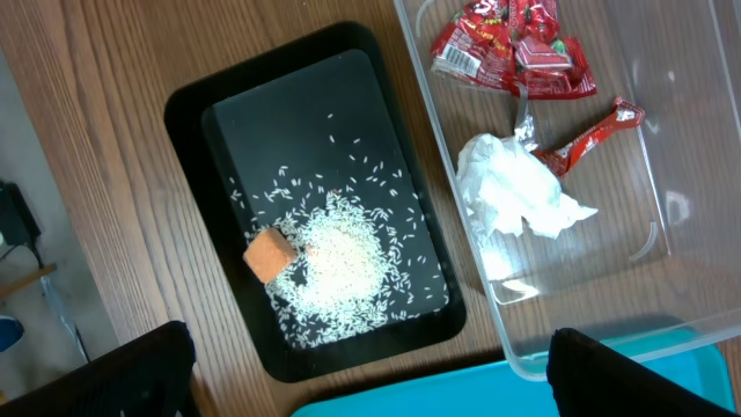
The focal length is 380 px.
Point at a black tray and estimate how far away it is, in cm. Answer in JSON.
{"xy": [217, 116], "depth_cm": 34.0}
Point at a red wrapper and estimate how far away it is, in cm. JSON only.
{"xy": [494, 23], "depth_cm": 29.3}
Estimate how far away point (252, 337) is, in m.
0.33
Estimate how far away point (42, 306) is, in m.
1.29
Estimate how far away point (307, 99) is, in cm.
33.1
